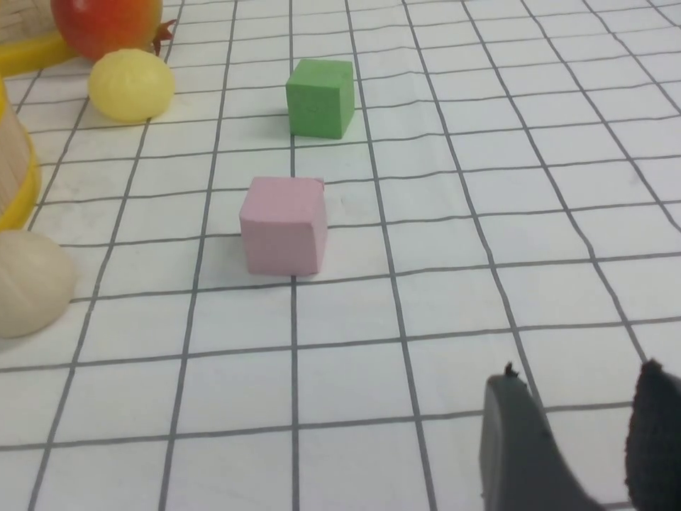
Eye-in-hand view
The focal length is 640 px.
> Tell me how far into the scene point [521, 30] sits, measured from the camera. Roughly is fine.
approximately 19 in
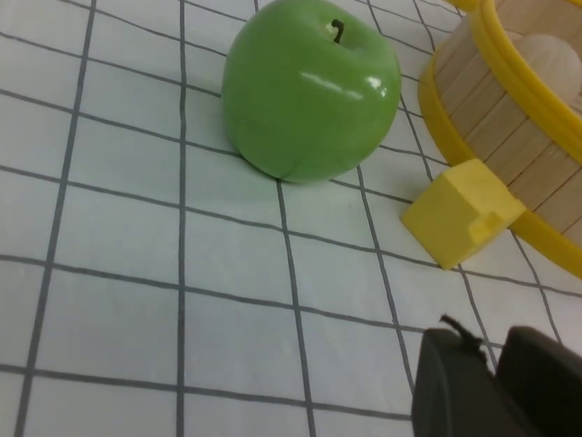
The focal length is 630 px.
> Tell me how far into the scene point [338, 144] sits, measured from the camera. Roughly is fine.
approximately 10 in
